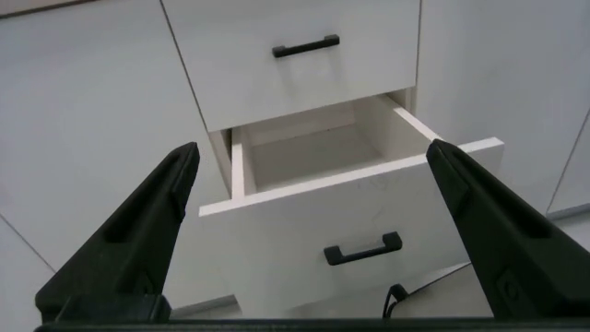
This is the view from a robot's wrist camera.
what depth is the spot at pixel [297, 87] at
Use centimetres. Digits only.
49.2

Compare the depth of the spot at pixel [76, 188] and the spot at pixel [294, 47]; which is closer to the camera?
spot at pixel [294, 47]

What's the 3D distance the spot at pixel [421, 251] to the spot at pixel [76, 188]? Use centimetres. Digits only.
57.0

